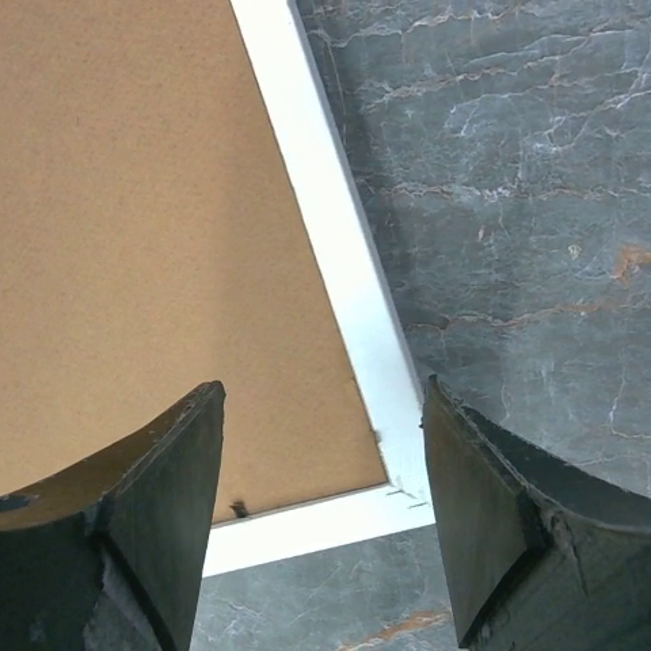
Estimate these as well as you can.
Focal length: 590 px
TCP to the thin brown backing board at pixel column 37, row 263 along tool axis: 0.08 m.
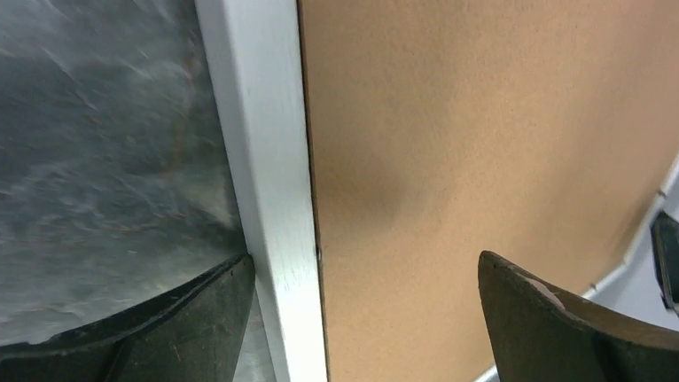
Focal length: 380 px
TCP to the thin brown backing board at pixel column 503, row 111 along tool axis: 0.08 m.
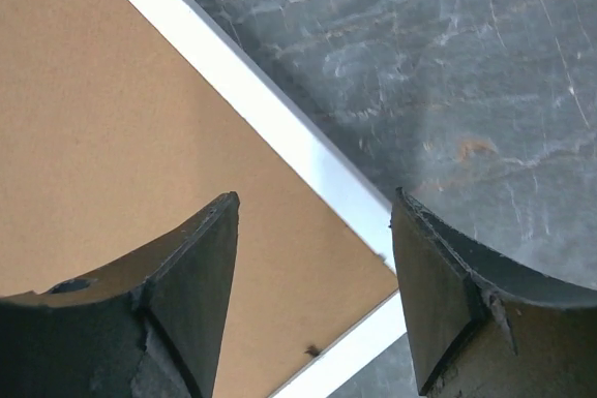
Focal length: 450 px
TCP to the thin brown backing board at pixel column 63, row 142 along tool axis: 0.07 m.
